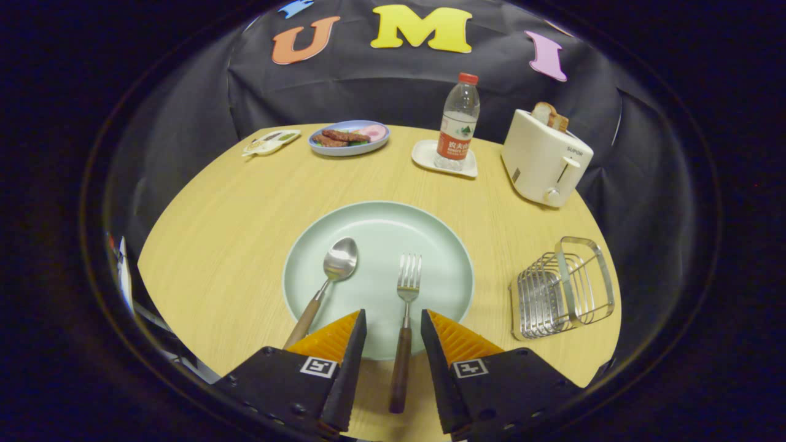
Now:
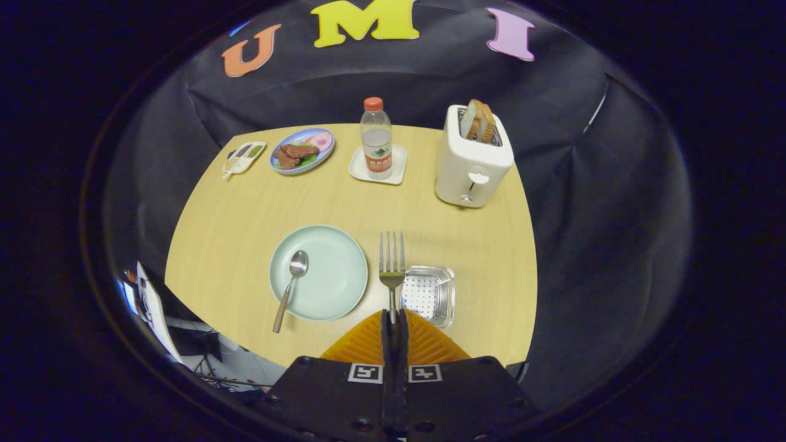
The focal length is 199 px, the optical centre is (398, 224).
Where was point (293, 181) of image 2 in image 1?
[336, 164]
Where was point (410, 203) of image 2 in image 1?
[492, 198]
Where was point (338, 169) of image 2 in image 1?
[398, 155]
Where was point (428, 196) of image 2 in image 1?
[507, 194]
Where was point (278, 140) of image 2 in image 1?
[317, 128]
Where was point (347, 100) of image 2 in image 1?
[395, 105]
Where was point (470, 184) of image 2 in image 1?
[560, 173]
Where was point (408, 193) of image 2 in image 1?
[484, 189]
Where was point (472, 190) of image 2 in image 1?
[559, 182]
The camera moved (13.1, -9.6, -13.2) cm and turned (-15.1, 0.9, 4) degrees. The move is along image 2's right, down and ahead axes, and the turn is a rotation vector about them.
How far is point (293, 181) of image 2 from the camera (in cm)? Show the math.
In image 1: (336, 164)
Lens distortion: too large to triangulate
Depth ≈ 45.9 cm
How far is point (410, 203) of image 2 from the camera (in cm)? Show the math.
In image 1: (492, 198)
Lens distortion: too large to triangulate
Depth ≈ 43.4 cm
